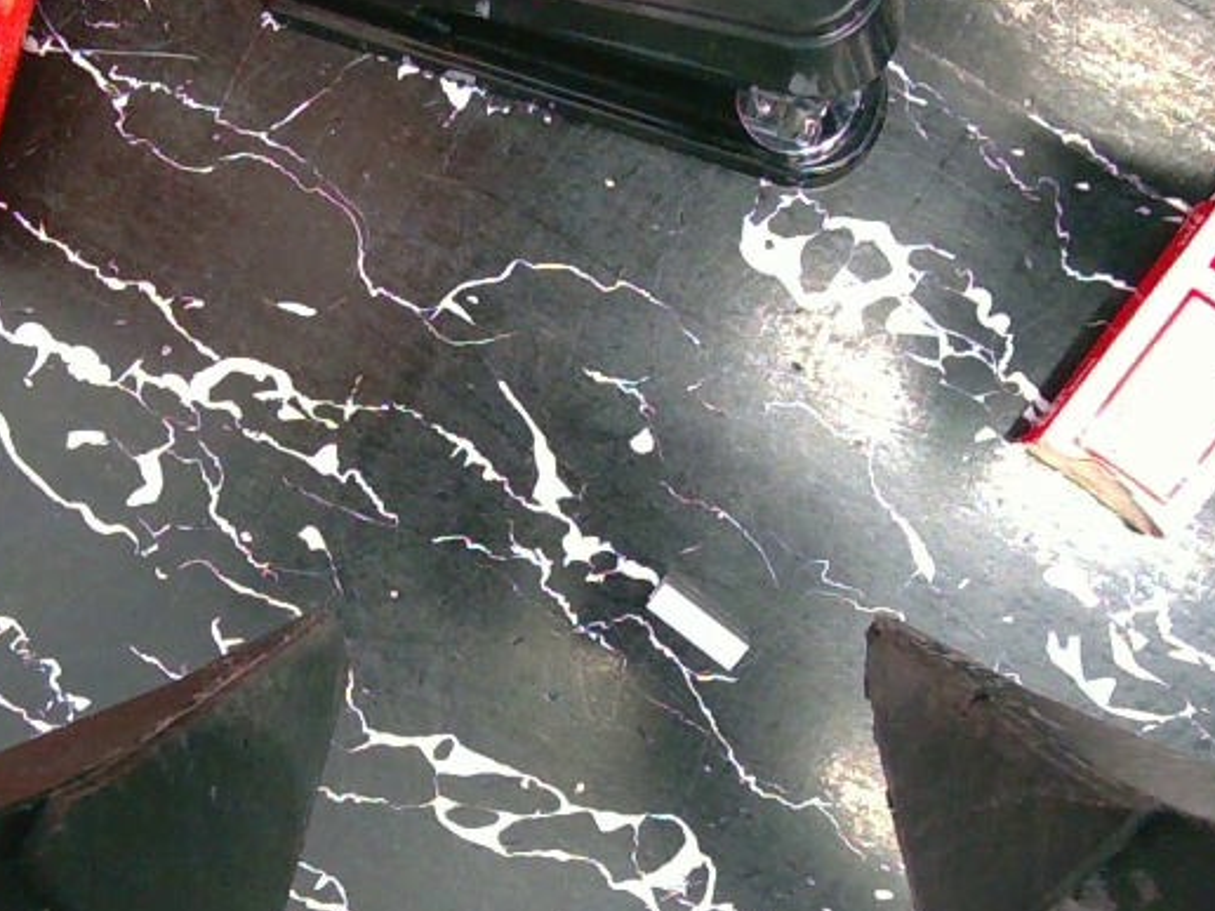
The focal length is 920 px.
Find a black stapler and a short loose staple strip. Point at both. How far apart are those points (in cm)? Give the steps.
Black stapler: pixel (632, 29), depth: about 16.9 cm
Short loose staple strip: pixel (700, 627), depth: about 23.5 cm
Difference in the image plane: about 12.0 cm
Depth difference = 23.5 - 16.9 = 6.6 cm
Total distance = sqrt(difference in the image plane^2 + depth difference^2) = sqrt(12.0^2 + 6.6^2) = 13.7 cm
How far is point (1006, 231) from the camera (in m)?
0.217
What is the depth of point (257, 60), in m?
0.230
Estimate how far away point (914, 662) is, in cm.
12.6
